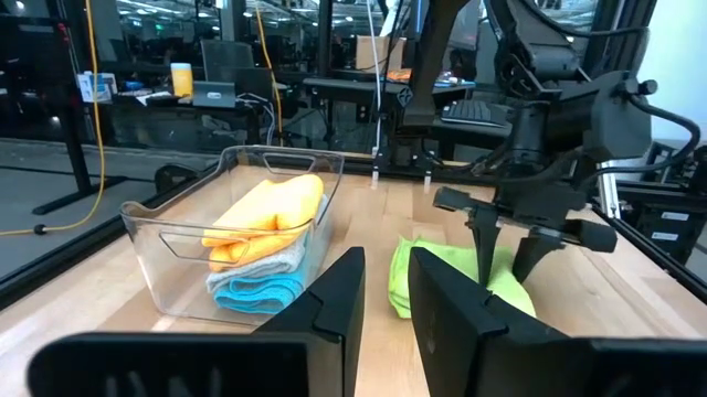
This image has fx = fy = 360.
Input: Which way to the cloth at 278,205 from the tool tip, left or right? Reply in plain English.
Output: To grasp the cloth at 278,205, the jaws have to slide left.
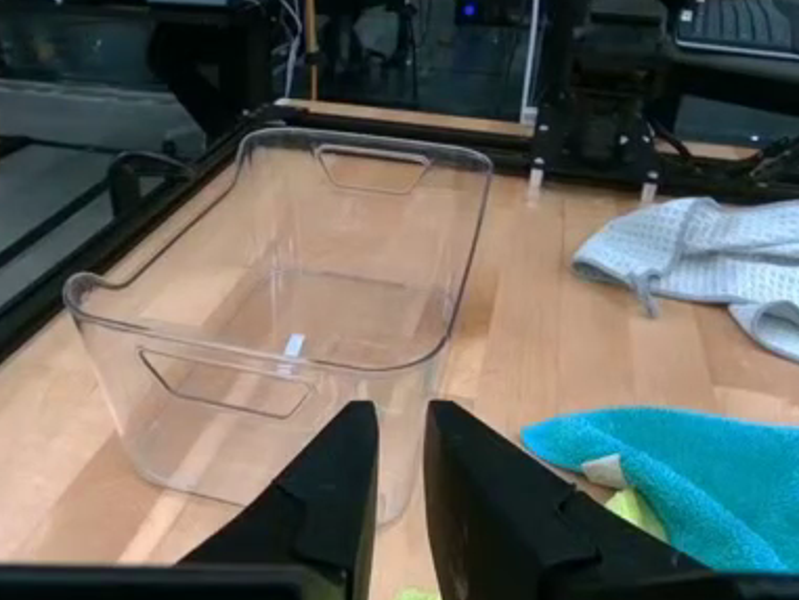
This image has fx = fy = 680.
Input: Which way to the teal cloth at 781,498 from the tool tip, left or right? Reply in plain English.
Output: To grasp the teal cloth at 781,498, the jaws have to slide right.
